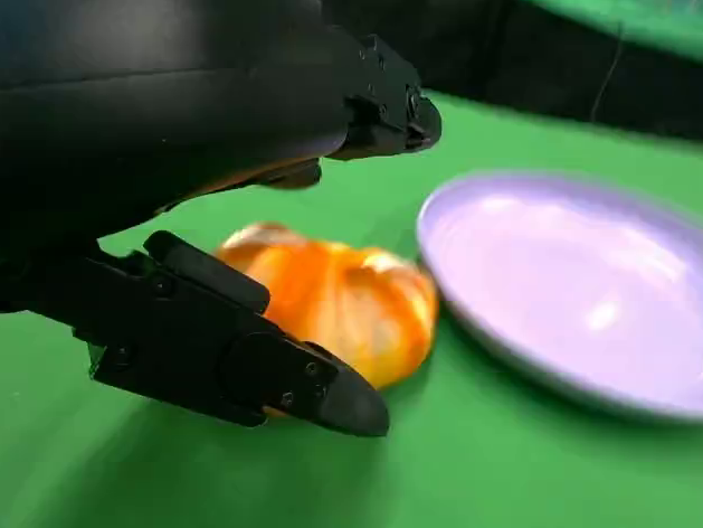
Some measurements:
Which one is less deep in the scene, the point at <260, 455> or the point at <560, 332>?
the point at <260, 455>
Say which is more distant from the camera: the point at <548, 149> or the point at <157, 412>.
the point at <548, 149>
What distance is the point at <629, 118> from the camera at? Spell it out.
eighty-five centimetres
Could you estimate how far the point at <634, 352> is from the camera? Spell it out.
twenty-two centimetres
what's the real distance the point at <629, 118> to the point at <548, 149>
Spell it out.
fifty-six centimetres
Compute the depth of the point at <600, 359> in camera coordinates. Spell it out.
twenty-one centimetres
Between the point at <634, 352> and the point at <600, 359>, how far is it? Spell it out.
two centimetres
